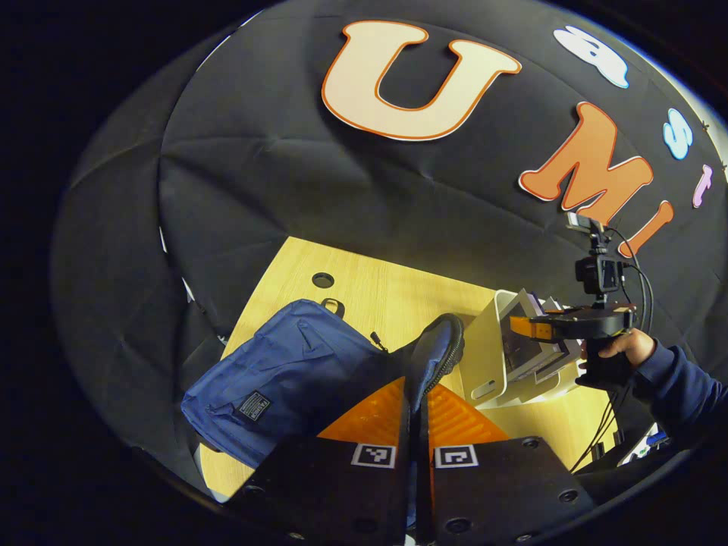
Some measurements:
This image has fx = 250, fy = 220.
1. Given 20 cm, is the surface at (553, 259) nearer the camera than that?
no
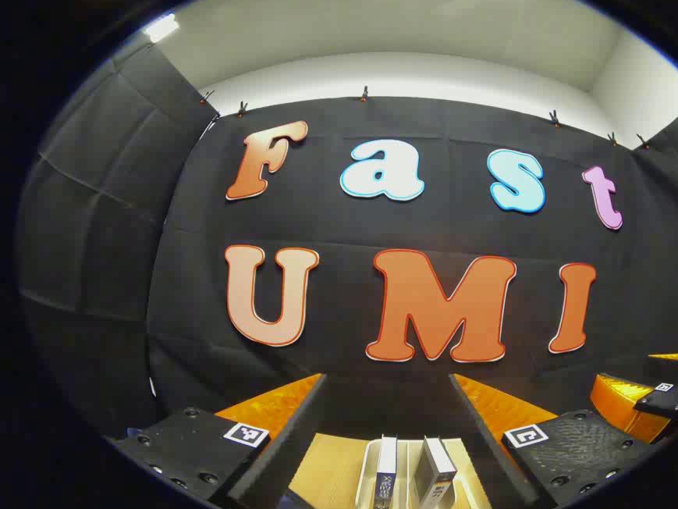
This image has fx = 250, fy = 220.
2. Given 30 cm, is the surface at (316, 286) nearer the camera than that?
no
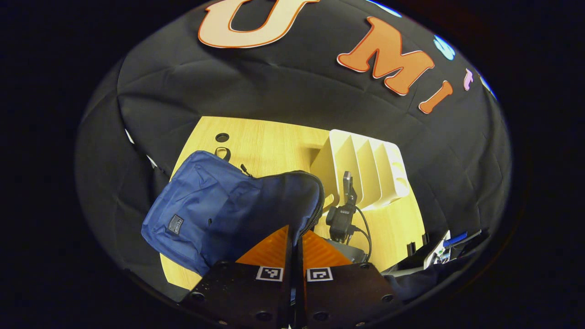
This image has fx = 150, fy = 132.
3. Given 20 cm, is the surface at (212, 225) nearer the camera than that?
no
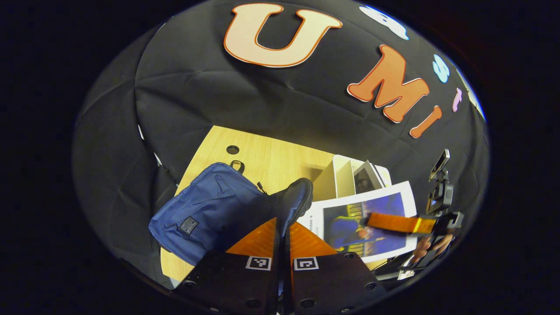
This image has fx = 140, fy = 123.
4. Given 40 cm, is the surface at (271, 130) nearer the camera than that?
no
